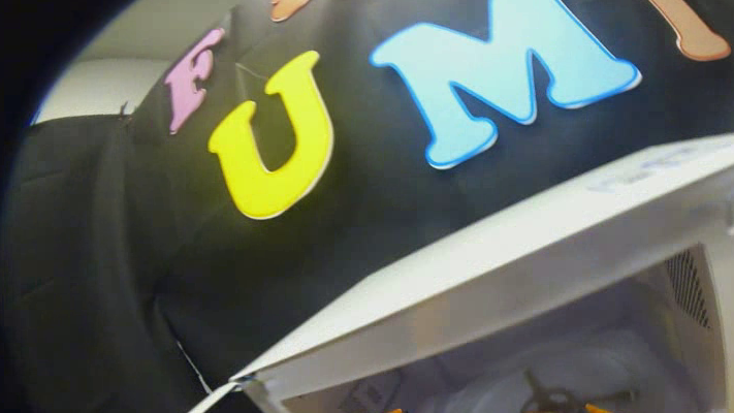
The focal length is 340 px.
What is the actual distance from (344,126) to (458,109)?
0.637 ft

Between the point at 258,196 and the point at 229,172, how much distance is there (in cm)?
11.7

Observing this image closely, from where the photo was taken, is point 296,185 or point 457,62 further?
point 296,185

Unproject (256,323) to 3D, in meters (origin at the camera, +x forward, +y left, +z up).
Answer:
(0.668, 0.256, -0.261)

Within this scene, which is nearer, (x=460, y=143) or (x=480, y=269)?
(x=480, y=269)

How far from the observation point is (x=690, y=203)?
8.6 cm

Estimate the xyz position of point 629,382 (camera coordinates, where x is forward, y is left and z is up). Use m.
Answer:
(0.182, -0.214, -0.167)

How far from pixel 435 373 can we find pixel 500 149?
36.1 centimetres

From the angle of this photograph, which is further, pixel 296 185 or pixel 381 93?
pixel 296 185

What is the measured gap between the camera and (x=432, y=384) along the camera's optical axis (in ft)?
1.125

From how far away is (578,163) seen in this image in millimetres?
402

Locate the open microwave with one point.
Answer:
(648, 309)

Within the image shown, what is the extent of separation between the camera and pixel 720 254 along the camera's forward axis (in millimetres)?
82

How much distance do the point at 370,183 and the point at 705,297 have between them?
490 millimetres

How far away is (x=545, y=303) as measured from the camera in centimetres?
11.0

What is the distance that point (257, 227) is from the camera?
0.657 metres

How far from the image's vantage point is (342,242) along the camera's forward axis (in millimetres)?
576

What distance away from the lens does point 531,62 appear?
424mm
